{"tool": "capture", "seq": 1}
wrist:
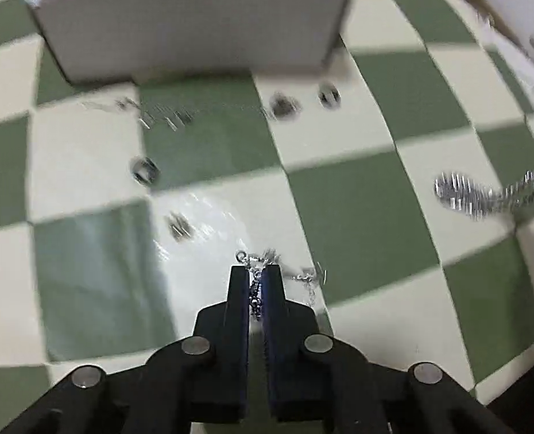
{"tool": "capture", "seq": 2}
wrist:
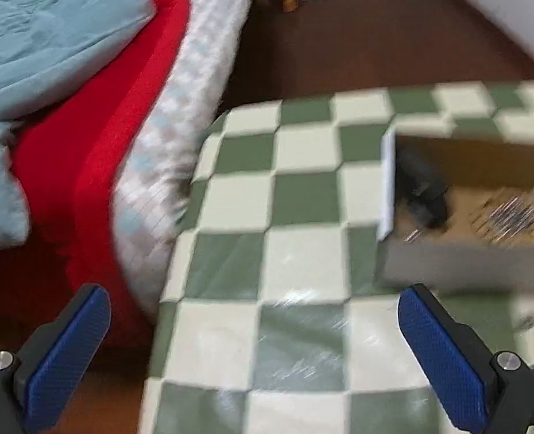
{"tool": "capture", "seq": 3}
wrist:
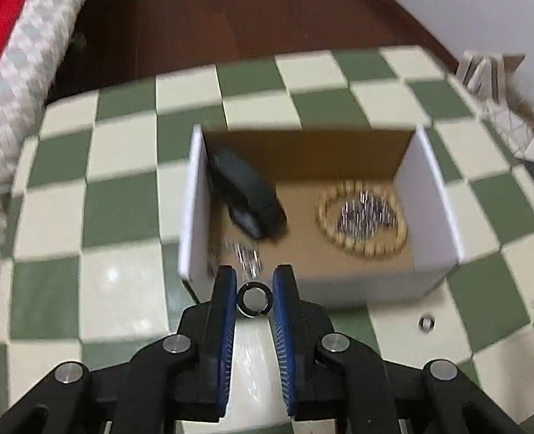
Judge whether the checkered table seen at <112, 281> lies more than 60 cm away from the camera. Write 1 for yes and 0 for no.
0
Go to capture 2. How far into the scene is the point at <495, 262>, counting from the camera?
22.3 cm
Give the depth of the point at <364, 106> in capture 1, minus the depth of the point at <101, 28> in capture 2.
-37.7 cm
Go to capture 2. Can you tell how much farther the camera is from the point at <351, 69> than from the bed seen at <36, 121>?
79.2 cm
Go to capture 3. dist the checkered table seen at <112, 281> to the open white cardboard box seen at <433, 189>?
25.6 cm
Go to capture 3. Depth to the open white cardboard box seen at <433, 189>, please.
23.4 cm
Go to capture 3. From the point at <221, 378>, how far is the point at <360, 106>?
34.9 cm
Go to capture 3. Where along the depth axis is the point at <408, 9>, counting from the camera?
117.9 cm
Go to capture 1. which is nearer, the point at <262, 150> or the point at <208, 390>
the point at <208, 390>
